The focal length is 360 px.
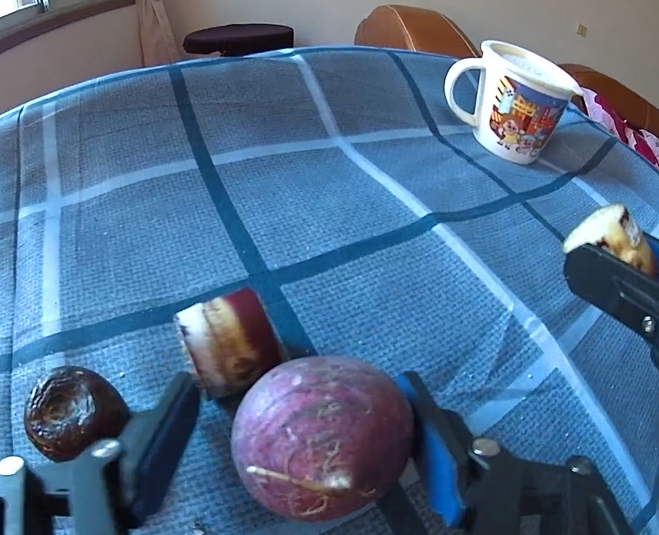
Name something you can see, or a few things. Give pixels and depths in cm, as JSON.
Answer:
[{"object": "round purple root", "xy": [322, 438], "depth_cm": 7.1}, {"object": "checked blue cloth", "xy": [249, 169], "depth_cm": 21.8}, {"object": "cut cane segment", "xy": [233, 340], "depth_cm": 10.5}]

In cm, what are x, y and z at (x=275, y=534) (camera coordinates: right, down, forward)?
(-1.5, 8.4, 8.8)

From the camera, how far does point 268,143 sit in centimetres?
23.4

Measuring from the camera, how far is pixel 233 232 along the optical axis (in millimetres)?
181

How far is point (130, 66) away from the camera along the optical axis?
156.8 centimetres

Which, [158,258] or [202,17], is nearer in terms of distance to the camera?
[158,258]

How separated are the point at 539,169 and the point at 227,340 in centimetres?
32.3

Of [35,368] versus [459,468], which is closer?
[459,468]

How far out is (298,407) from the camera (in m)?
0.076

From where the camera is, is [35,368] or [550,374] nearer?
[35,368]

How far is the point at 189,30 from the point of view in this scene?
179.7 centimetres

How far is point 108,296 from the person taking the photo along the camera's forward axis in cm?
14.1

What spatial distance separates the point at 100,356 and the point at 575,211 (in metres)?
0.345

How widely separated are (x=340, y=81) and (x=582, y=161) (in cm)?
25.8

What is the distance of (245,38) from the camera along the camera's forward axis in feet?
4.881

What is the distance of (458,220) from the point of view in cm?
20.8

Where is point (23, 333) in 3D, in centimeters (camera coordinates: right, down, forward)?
(-14.4, 3.0, 11.9)

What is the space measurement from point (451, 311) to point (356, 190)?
0.326 feet
